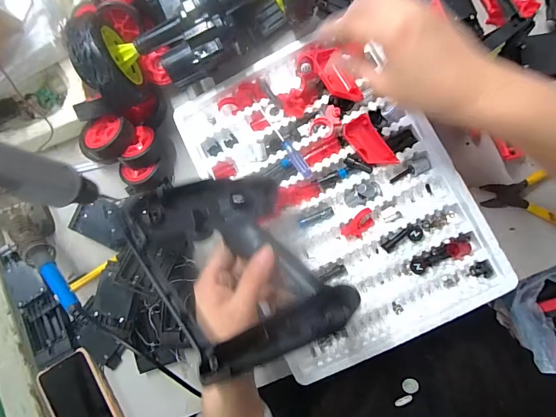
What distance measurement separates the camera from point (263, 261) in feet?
0.985

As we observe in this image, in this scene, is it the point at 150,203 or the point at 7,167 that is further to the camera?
the point at 150,203

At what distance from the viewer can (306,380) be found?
0.374 metres

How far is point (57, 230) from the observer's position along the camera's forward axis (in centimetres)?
48.4

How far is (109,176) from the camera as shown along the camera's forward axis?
48.2cm

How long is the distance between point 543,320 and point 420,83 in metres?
0.518

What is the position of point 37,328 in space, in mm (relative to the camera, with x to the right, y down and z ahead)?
(-306, 152, 464)

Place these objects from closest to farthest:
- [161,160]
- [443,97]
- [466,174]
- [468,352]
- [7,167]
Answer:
[7,167], [443,97], [468,352], [466,174], [161,160]

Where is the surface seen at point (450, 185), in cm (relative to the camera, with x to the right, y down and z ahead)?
(18.4, -2.4, 37.3)

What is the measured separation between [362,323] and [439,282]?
9.8 centimetres

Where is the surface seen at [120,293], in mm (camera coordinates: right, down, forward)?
(-186, 100, 427)

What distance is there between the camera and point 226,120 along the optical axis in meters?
0.451

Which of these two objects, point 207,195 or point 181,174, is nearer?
point 207,195

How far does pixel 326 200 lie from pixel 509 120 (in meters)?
0.201

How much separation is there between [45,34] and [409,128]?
1.410ft

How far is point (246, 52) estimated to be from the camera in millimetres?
463

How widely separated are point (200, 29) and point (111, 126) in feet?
0.507

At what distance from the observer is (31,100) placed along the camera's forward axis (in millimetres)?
490

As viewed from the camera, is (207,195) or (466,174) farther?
(466,174)

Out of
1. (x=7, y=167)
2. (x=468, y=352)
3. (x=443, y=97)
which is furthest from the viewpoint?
(x=468, y=352)

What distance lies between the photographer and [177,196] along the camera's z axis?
0.356m

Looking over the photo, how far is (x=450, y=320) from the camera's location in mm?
355

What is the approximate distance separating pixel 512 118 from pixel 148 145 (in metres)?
0.371
